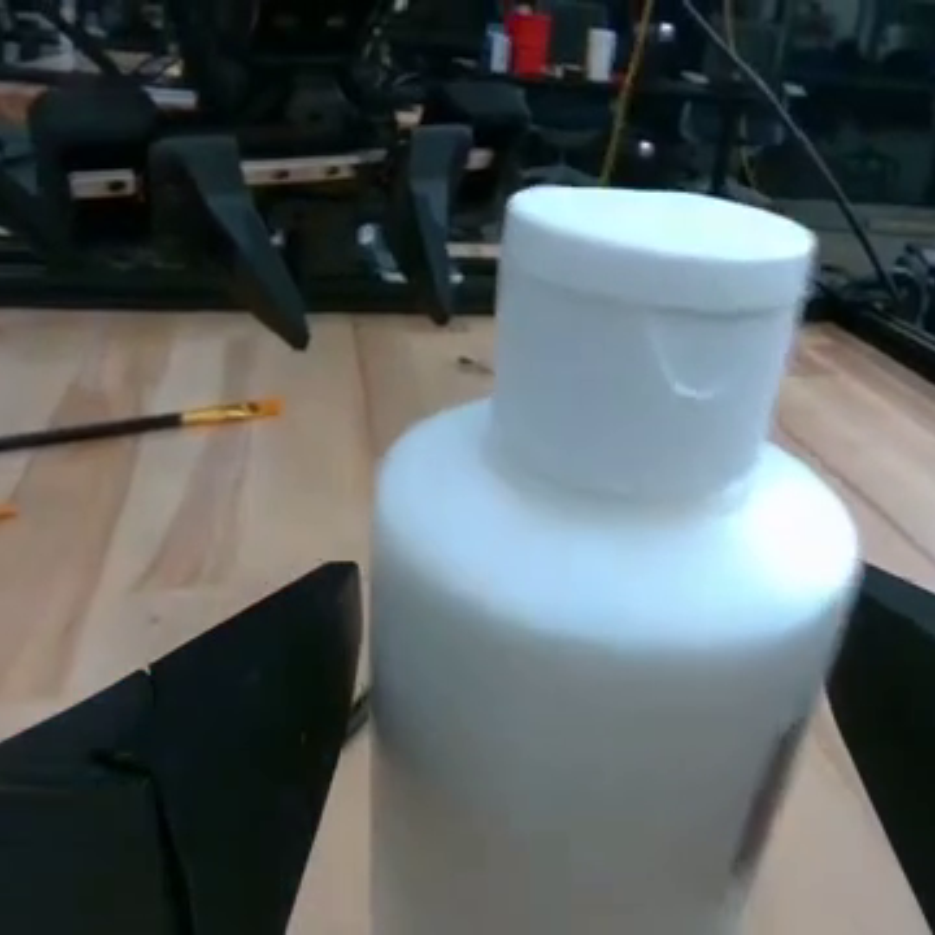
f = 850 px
To reach the horizontal middle of the picture, the white squeeze bottle must slide left.
In this shot, the vertical image direction of the white flip cap at pixel x=653, y=281 with respect to the white squeeze bottle is up.
